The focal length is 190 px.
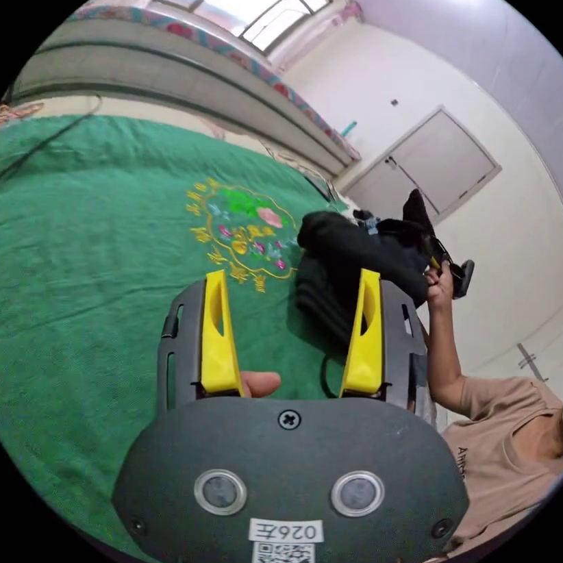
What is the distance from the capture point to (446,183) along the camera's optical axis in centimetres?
179.3

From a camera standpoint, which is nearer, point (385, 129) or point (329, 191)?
point (329, 191)

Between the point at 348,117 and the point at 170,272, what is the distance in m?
3.48

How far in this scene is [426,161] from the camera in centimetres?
185.9

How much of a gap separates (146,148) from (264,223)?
1.045 ft

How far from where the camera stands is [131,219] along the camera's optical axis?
21.9 centimetres

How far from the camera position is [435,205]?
1.98 metres

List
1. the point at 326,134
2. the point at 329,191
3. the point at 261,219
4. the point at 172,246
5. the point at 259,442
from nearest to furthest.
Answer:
1. the point at 259,442
2. the point at 172,246
3. the point at 261,219
4. the point at 329,191
5. the point at 326,134

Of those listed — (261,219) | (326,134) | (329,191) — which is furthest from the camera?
(326,134)

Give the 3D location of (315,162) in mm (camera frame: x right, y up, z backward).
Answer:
(409, 1493, -2117)

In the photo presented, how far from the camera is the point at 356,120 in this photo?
7.216ft

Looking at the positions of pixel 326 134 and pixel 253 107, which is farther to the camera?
pixel 326 134

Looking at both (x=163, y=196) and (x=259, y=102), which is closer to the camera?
(x=163, y=196)

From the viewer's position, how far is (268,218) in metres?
0.45

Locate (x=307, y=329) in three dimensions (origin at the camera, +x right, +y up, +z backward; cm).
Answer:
(4.4, -8.3, -32.5)

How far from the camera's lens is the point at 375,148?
2210 millimetres

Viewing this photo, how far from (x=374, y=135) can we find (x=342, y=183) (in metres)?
0.94

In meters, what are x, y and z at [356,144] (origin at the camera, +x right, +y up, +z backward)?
(1.120, 2.091, -2.349)

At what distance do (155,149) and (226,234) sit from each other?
0.27 meters

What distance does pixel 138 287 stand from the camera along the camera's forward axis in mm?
189

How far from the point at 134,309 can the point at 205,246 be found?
14.6 centimetres

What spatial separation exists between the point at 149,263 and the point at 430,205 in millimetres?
3030

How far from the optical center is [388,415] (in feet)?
0.15
